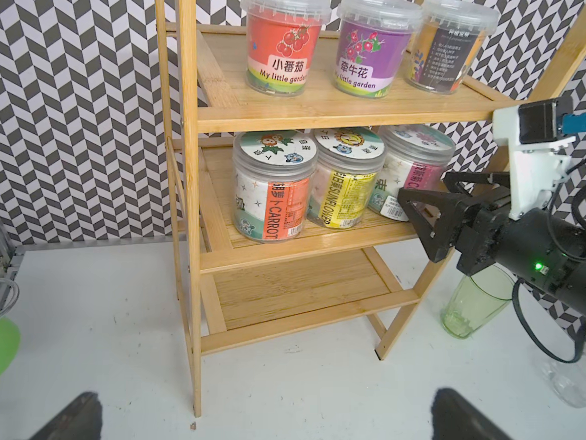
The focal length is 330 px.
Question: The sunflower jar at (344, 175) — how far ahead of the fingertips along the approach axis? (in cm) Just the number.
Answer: 24.9

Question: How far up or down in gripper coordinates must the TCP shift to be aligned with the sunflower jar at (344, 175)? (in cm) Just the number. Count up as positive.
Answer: -3.6

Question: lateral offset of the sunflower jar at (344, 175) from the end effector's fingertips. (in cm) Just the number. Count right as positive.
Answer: 9.2

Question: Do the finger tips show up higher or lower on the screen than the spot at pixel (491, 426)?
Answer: higher

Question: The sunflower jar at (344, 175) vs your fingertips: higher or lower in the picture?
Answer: higher

